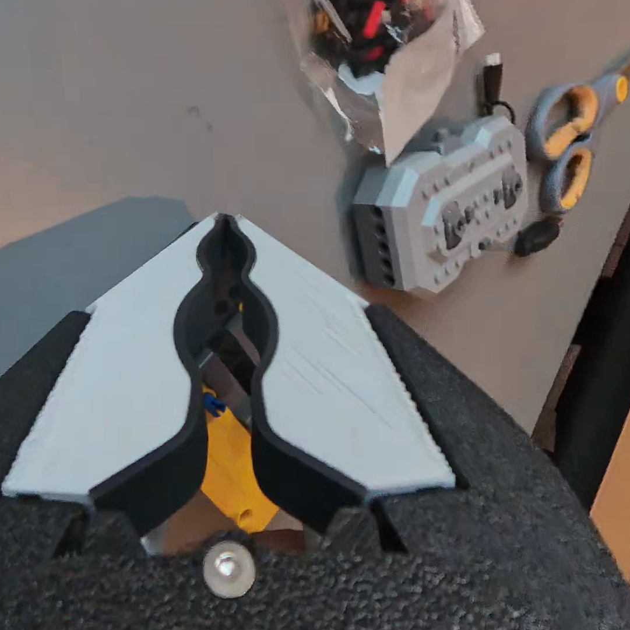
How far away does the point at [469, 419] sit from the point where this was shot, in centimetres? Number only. 8.2
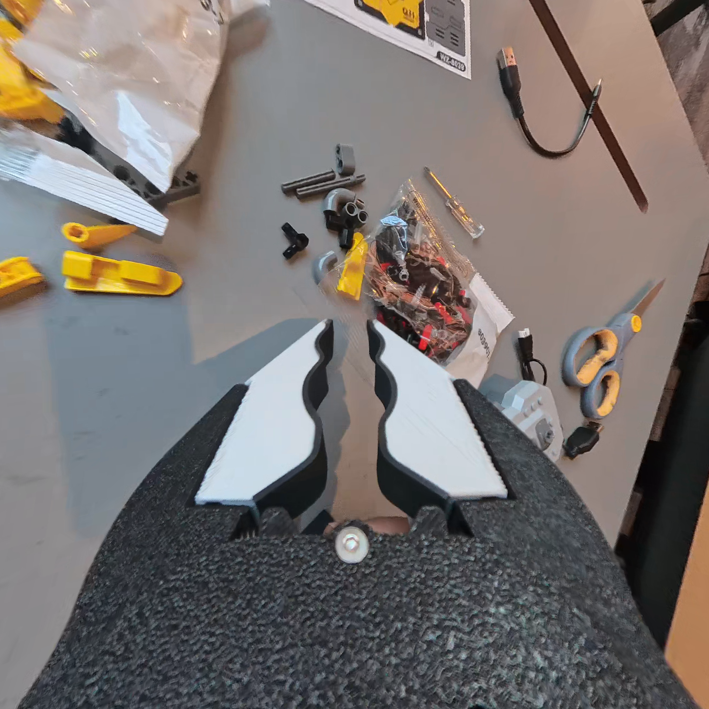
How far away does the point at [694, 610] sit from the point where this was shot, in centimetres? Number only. 25.4
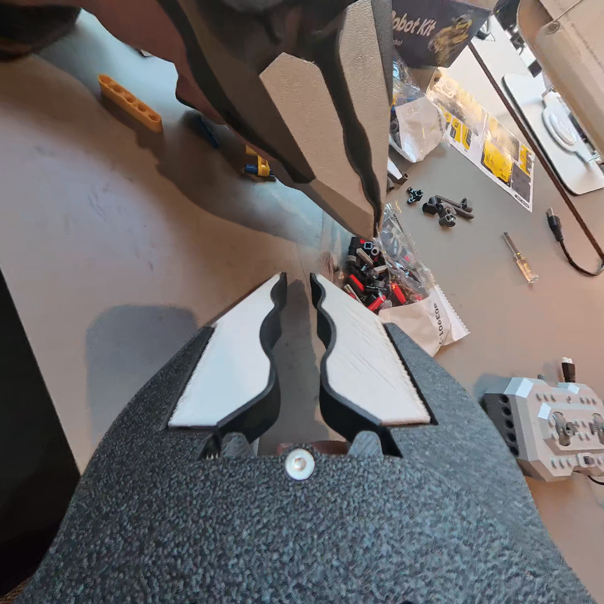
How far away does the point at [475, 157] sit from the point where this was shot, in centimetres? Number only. 30.4
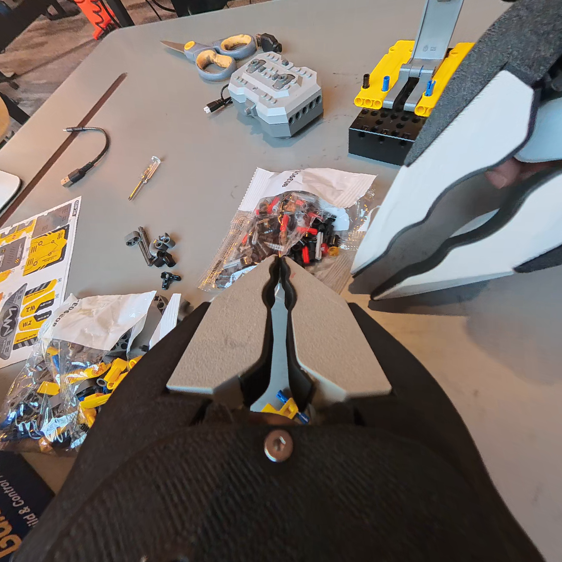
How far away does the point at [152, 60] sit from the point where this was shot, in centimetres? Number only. 39.2
